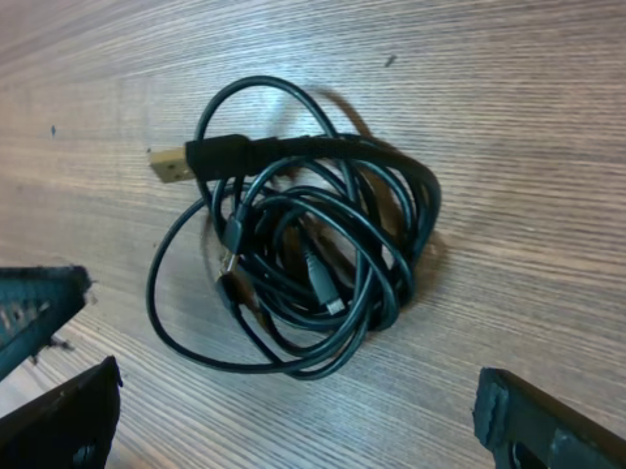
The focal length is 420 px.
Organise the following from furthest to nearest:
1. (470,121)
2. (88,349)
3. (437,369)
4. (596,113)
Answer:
(88,349), (437,369), (470,121), (596,113)

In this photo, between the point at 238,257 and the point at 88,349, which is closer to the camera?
the point at 238,257

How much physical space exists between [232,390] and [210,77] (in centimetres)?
22.1

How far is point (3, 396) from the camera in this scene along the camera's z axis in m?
0.559

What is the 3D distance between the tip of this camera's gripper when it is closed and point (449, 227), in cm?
13.8

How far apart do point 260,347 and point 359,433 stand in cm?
7.9

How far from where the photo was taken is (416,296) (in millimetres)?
221

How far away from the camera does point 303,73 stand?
0.245 meters

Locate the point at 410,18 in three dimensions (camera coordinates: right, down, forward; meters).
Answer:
(0.048, -0.106, 0.208)

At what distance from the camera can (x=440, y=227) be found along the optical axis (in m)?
0.211

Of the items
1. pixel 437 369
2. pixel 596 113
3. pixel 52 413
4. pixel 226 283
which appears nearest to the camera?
pixel 52 413

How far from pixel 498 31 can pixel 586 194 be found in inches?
3.16

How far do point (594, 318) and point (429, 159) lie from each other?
9.9 cm

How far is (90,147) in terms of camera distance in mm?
376

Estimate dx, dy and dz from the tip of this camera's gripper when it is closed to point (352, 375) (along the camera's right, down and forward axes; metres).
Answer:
(0.026, 0.048, 0.153)

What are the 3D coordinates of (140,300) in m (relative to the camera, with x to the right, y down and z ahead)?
(-0.148, 0.056, 0.358)

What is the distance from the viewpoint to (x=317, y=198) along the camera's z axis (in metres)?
0.222

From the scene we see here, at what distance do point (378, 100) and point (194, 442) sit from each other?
0.963 ft

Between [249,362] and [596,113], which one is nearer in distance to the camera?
[596,113]

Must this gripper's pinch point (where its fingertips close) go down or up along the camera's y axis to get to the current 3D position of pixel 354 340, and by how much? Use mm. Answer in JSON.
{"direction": "down", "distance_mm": 20}

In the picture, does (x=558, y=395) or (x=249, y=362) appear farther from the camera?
(x=249, y=362)

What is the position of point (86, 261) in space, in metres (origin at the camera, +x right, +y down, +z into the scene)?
(-0.217, 0.026, 0.399)

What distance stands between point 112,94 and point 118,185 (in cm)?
7.6

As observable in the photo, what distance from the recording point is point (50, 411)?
69 millimetres

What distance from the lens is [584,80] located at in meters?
0.172

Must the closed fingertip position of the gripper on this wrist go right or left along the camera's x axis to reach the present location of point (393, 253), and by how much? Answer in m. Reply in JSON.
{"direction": "right", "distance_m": 0.040}

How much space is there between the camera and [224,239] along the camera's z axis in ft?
0.753
